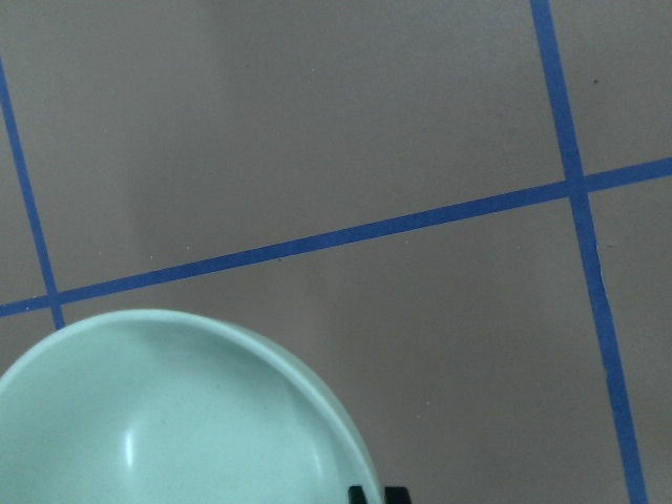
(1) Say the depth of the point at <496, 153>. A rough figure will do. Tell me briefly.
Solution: Seen from the camera, the point at <496, 153> lies at a depth of 29 cm.
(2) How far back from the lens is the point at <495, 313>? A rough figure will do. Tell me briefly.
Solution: The camera is separated from the point at <495, 313> by 30 cm.
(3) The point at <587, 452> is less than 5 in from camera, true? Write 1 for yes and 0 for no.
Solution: 0
